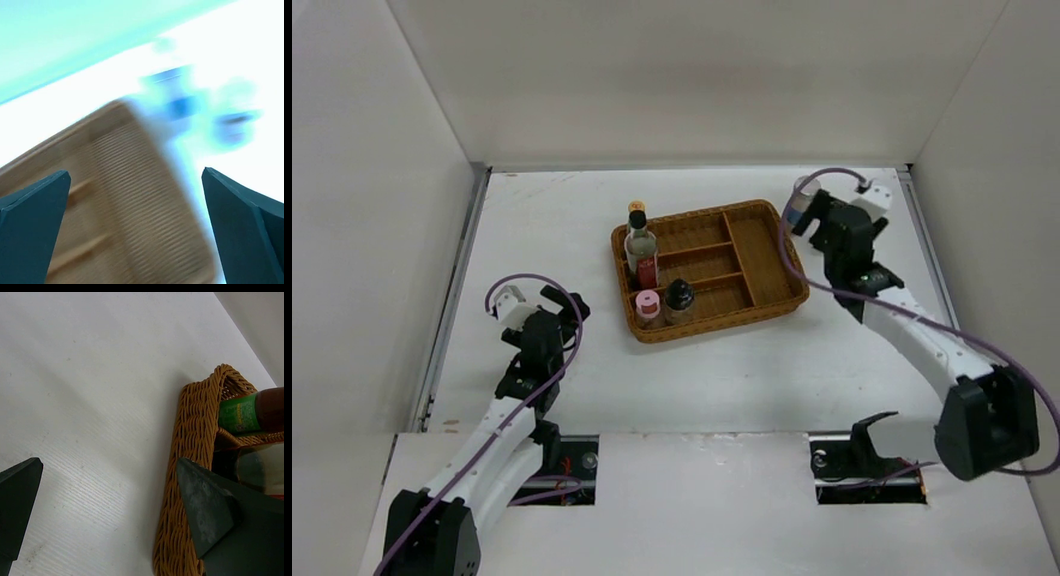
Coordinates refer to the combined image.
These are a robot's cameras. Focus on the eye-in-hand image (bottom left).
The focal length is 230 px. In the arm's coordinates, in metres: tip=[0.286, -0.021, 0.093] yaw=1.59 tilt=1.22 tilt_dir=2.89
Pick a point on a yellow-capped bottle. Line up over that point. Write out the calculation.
Yellow-capped bottle: pixel (258, 410)
Going straight down, the gripper lands at: (58, 473)
Offset right in the picture ≈ 0.190 m
Offset up in the picture ≈ 0.072 m
Picture right, in the arm's axes = (cos(yaw), sin(yaw)) = (cos(1.59), sin(1.59)) = (-0.019, 1.000)
Picture up, in the arm's axes = (-sin(yaw), cos(yaw)) = (-1.000, -0.019)
Move = offset right × picture right + offset up × picture up = 0.190 × (-0.019, 1.000) + 0.072 × (-1.000, -0.019) = (-0.076, 0.189) m
Goal = tip + move = (0.286, -0.021) + (-0.076, 0.189) = (0.210, 0.168) m
Distance to move = √((-0.076)² + 0.189²) = 0.204 m
Lined up before moving (within 0.02 m)? 0.204 ≥ 0.02, so no
